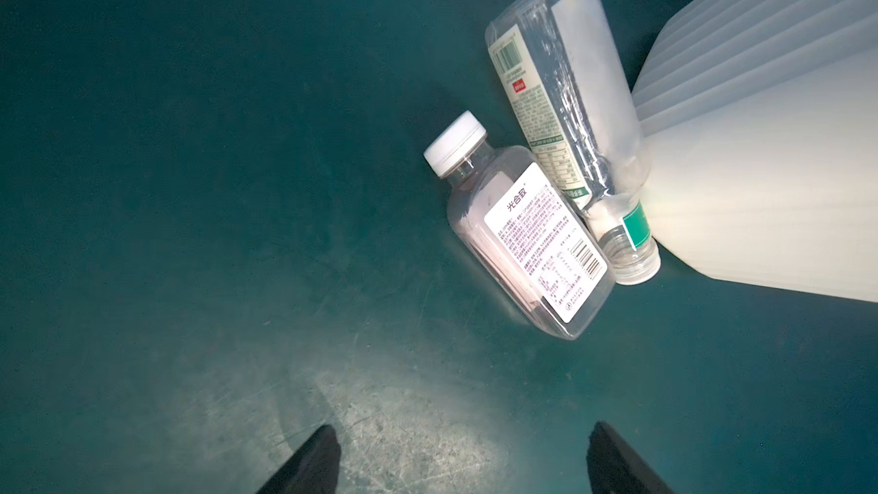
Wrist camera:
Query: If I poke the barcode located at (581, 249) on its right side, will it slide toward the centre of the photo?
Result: yes
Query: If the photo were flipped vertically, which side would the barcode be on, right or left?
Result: right
